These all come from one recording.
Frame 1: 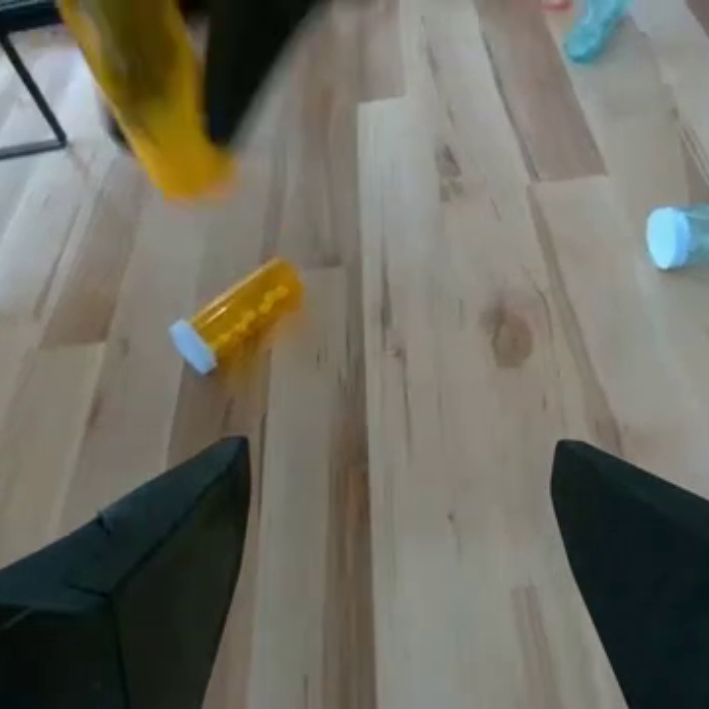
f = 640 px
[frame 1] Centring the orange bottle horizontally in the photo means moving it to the right.
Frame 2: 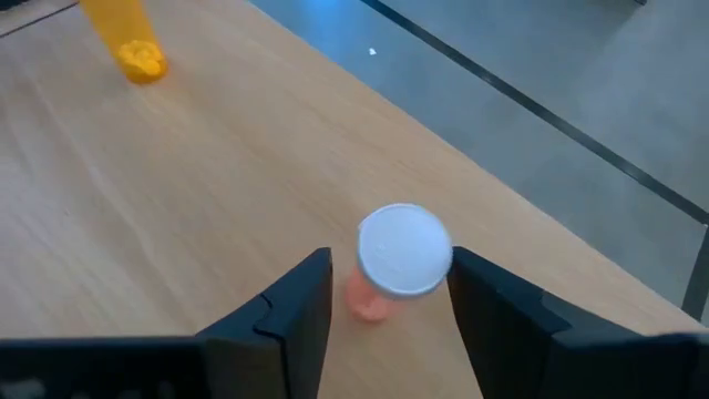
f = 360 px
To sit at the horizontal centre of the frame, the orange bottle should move right.
